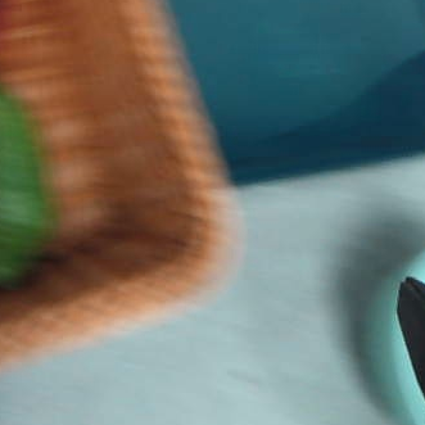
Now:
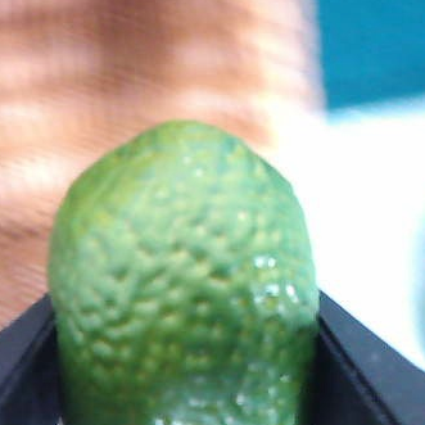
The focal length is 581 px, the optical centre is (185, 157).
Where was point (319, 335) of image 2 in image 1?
on the gripper
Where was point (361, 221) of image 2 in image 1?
[293, 274]
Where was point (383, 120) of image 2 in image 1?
[294, 192]
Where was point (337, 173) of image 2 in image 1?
[266, 234]
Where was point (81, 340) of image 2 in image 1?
moved
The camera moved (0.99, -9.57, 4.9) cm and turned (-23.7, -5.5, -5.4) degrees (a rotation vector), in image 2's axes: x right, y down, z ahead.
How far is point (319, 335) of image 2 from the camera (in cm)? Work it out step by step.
Same point in image 1: it moves with the camera, so can't triangulate
Depth ≈ 9.8 cm
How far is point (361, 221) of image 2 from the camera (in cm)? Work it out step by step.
Same point in image 1: (293, 274)
Lens distortion: small
With the camera's turn undone = (293, 274) rotated by (23.7, 5.5, 5.4) degrees = (352, 43)
Parallax in y = 43 − 221 = -178 px
Pixels from centre = 43 − 157 = -114 px
Depth = (focal length × move down − pixels from centre × move ahead) / parallax = (581 × (-9.57) − (-114) × 4.9) / (-178) = (-5560.17 − (-558.6)) / (-178) = -5001.57 / (-178) = 28.1 cm
